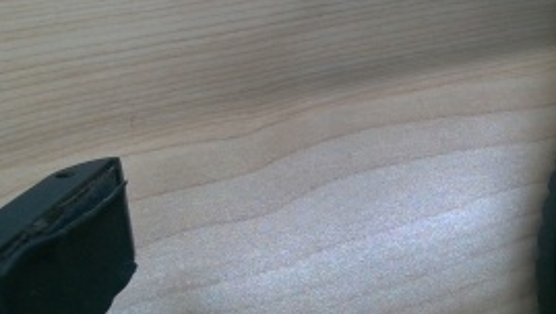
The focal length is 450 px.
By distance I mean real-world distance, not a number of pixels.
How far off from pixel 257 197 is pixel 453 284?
0.060 m

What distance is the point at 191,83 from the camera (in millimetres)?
153

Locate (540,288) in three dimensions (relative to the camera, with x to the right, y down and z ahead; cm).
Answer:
(7.2, 3.6, 11.4)

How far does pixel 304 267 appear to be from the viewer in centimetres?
12.1

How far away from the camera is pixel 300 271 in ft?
0.395

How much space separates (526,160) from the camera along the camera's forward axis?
134 millimetres

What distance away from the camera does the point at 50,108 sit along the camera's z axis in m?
0.151

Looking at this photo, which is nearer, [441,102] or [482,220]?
[482,220]

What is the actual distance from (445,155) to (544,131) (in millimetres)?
36

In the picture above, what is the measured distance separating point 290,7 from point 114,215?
0.112 m

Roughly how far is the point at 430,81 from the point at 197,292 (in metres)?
0.101

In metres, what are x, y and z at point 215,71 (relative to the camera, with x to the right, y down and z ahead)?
(-0.020, -0.029, 0.156)

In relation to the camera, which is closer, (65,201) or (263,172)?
(65,201)

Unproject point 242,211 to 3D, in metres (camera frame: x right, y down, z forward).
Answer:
(-0.010, 0.016, 0.130)

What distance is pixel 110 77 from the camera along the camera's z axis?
15.6 centimetres

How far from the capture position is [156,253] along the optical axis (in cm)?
12.5

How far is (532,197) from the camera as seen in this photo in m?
0.128

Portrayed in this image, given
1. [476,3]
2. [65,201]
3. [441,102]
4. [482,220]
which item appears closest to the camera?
[65,201]

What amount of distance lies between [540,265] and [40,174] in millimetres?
146

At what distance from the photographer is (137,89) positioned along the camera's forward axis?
6.02 inches

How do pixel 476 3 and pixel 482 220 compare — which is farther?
pixel 476 3

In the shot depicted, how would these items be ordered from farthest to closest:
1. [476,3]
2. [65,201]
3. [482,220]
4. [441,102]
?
[476,3] → [441,102] → [482,220] → [65,201]
